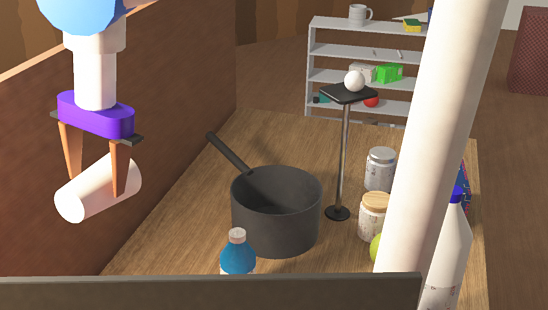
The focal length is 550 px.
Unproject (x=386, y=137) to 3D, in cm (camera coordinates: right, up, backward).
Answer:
(33.5, 5.1, -165.0)

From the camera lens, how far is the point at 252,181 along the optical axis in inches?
50.03

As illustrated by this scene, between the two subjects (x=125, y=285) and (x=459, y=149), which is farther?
(x=459, y=149)

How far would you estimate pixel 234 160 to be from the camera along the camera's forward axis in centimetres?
127.8

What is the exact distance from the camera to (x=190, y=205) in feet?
4.346

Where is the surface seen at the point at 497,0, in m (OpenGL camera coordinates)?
(0.212, 0.147, -0.524)

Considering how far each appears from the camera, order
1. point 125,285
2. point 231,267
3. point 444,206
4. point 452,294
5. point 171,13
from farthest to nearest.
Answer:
point 171,13
point 231,267
point 452,294
point 444,206
point 125,285

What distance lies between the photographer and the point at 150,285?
44.2 cm

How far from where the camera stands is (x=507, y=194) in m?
2.592

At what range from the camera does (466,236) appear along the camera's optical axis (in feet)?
2.760

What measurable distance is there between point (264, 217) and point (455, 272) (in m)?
0.394

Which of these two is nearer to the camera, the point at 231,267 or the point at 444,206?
the point at 444,206

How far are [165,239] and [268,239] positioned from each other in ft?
0.786

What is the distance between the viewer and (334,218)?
127.6cm

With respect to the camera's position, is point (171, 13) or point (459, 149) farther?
point (171, 13)

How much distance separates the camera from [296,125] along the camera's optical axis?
171.1 centimetres

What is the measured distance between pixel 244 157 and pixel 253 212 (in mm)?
436

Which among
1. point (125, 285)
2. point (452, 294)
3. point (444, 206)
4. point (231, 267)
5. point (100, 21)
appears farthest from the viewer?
point (231, 267)

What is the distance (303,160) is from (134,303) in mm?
1095

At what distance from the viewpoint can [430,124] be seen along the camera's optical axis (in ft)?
1.947

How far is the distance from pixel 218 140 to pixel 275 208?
213mm

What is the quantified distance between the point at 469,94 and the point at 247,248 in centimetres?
52.0

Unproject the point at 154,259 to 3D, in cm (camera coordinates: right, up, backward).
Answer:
(-25.0, -21.9, -115.1)
